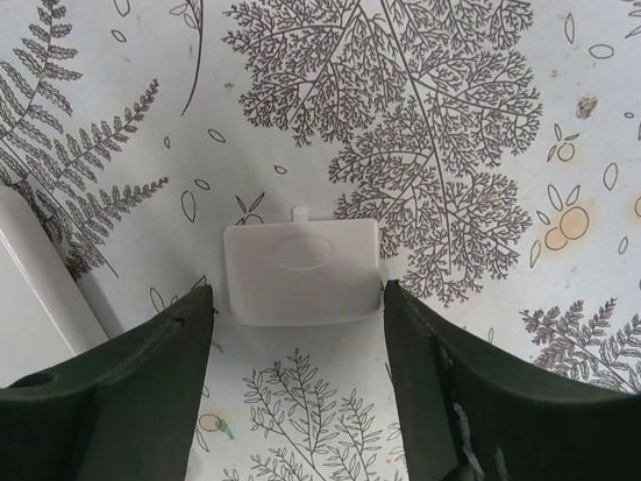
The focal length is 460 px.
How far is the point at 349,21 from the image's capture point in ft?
0.414

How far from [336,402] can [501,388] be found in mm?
111

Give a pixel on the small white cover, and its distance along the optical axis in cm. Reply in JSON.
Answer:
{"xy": [303, 268], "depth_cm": 14.9}

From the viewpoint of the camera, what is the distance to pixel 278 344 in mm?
160

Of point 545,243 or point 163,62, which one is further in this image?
point 545,243

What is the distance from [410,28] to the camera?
12.8 cm

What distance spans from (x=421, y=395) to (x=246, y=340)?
7.5 cm

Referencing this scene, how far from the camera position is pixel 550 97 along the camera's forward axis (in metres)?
0.138

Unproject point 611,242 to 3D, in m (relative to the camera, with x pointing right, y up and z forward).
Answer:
(0.098, -0.001, 0.156)

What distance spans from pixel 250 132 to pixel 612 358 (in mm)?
155

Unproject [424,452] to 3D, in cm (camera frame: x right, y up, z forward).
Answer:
(2.2, -4.6, 10.0)

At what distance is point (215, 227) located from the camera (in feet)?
0.471

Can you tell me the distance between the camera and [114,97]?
128 mm

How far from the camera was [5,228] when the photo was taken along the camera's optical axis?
4.80 inches

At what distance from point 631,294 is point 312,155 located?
0.123m

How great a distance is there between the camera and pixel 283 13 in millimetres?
124

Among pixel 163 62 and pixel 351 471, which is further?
pixel 351 471

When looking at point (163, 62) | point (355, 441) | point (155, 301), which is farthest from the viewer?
point (355, 441)
